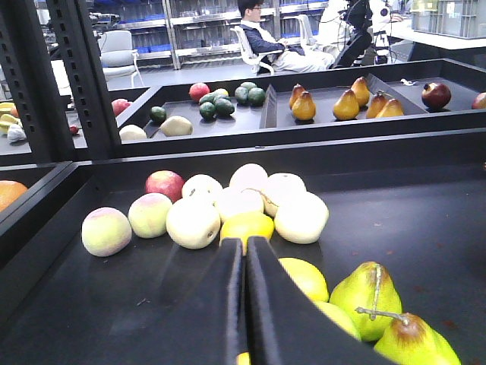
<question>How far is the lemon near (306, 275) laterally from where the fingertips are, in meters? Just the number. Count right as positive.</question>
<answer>0.078</answer>
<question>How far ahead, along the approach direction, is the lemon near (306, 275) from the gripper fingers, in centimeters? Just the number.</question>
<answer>26.4</answer>
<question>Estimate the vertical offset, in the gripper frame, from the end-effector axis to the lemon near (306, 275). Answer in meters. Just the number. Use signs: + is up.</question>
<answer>-0.201</answer>
